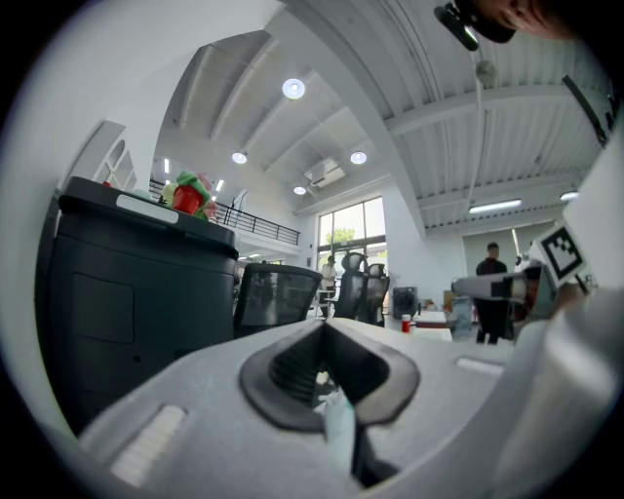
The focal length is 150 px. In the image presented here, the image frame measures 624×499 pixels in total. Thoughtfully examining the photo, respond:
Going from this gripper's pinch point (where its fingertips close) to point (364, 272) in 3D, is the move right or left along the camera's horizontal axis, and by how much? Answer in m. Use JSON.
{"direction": "right", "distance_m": 0.379}

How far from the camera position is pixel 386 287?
1.664 meters

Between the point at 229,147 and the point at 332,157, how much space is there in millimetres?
3958

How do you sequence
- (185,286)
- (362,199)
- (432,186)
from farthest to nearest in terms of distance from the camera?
(362,199) > (432,186) > (185,286)

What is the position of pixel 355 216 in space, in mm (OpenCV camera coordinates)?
(1500, -1236, 5711)

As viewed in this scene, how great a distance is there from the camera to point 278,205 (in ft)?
20.387

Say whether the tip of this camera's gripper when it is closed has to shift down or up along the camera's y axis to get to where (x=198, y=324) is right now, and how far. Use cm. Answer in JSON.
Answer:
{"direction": "down", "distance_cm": 13.0}

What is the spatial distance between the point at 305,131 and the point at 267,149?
1.592 m

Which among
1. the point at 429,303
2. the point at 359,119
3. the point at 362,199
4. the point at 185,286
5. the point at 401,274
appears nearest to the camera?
the point at 185,286

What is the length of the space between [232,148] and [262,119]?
1.789m

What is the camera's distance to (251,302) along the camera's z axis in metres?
0.622

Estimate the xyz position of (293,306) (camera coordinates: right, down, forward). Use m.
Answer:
(-0.137, 0.339, 0.809)

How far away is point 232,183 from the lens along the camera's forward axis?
186.41 inches

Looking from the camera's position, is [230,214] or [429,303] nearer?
[429,303]

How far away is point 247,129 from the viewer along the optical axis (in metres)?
3.873

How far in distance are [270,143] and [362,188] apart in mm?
3676

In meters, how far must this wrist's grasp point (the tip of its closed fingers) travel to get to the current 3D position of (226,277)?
0.381

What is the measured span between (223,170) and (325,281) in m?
5.259

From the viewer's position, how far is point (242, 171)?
16.334 ft

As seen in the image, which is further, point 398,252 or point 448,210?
point 398,252

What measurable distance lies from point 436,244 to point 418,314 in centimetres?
307.5

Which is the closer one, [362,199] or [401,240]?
[401,240]

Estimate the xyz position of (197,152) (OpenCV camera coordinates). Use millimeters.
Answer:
(-4177, -3316, 3732)

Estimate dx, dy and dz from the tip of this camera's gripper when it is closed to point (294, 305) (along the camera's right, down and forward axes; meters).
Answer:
(-0.139, 0.280, 0.699)

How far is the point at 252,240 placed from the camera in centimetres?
514.9

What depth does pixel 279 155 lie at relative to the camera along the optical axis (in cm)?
496.1

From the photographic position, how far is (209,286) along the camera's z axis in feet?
1.040
